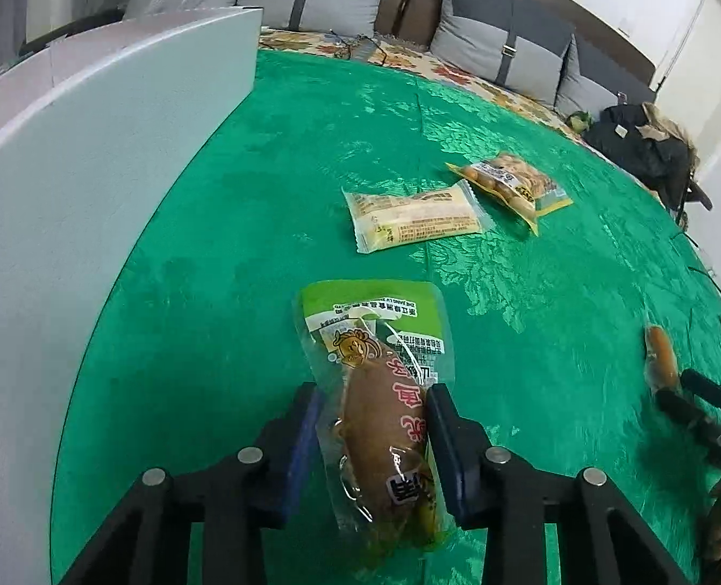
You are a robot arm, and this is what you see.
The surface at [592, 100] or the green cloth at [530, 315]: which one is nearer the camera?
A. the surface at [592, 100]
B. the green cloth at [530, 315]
B
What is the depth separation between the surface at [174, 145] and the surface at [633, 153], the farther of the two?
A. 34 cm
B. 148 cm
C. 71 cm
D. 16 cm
C
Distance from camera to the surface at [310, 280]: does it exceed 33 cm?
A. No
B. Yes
A
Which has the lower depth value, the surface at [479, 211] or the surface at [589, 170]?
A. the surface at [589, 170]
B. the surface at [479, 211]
B
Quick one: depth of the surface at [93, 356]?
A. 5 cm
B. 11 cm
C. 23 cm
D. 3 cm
B
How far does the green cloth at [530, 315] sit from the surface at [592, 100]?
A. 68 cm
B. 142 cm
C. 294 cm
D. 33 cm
B
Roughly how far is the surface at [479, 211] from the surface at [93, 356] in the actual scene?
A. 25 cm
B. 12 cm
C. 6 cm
A
